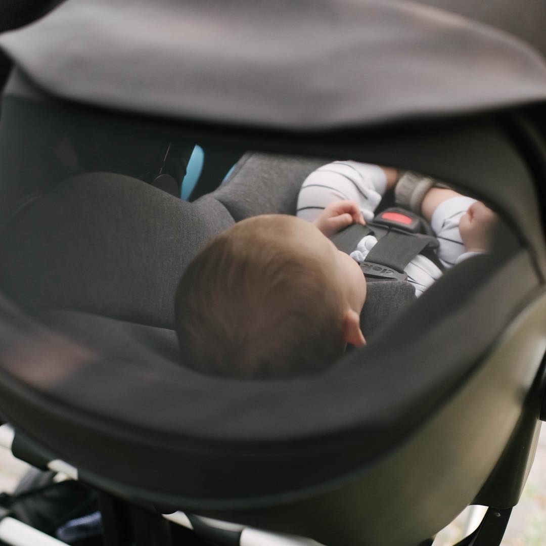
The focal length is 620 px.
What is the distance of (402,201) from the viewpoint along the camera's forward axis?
975 mm

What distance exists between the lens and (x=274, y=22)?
0.38 m

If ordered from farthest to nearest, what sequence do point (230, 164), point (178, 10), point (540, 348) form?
1. point (230, 164)
2. point (540, 348)
3. point (178, 10)

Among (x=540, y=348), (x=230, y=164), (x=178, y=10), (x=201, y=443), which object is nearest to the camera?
(x=201, y=443)

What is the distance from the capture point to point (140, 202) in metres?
0.66

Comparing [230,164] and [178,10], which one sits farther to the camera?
[230,164]

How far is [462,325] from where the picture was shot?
35cm

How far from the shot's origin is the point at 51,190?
516mm

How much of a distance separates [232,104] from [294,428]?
0.18 m

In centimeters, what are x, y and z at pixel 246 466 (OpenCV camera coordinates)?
(-1, 11, 34)

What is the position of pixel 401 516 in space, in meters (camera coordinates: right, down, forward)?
(0.10, 0.19, 0.48)

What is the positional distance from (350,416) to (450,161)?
0.52ft

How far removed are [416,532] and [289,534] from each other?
0.12 meters

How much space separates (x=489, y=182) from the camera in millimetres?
369

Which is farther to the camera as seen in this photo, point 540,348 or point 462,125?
point 540,348

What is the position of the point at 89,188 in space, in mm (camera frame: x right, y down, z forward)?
(-167, -77, 561)

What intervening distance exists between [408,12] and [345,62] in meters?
0.06

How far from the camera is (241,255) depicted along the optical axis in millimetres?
566

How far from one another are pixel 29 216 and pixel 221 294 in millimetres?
167

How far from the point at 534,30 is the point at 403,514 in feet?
1.18

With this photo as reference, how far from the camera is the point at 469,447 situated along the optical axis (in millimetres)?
451

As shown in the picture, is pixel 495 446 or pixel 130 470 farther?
pixel 495 446

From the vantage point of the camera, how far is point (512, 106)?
35 cm
